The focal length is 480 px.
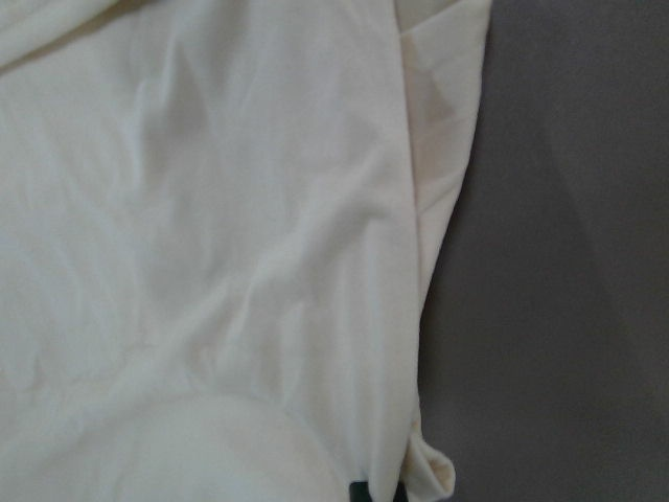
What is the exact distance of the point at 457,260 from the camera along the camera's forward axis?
176 mm

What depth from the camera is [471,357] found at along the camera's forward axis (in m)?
0.182

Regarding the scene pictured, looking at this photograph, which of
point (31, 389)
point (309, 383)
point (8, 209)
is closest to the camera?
point (309, 383)

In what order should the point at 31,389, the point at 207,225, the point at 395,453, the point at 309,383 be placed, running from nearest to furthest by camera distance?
the point at 395,453, the point at 309,383, the point at 207,225, the point at 31,389

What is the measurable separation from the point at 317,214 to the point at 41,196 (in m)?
0.140

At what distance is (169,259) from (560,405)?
0.552 ft

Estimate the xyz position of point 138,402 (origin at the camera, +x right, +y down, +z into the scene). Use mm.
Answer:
(-91, 71, 224)

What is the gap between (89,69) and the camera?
20.4cm

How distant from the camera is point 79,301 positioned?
0.237 m

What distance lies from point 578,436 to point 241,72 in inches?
7.30

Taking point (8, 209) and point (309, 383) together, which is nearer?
point (309, 383)

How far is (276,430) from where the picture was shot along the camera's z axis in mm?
173

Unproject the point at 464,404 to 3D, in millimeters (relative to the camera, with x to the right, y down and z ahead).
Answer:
(50, 60, 186)

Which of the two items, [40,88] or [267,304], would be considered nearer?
[267,304]

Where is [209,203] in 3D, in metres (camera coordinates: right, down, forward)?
(-0.053, -0.019, 0.204)

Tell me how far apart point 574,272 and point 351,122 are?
9.4 centimetres

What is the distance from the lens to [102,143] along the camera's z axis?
212 millimetres

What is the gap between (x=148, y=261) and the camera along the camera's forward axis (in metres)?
0.217

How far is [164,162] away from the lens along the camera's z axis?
8.07 inches

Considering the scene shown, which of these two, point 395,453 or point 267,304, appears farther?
point 267,304

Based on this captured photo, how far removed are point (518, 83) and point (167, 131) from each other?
0.137 meters

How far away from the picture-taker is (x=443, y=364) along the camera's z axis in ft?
0.609

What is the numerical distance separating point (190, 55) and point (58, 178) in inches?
3.54
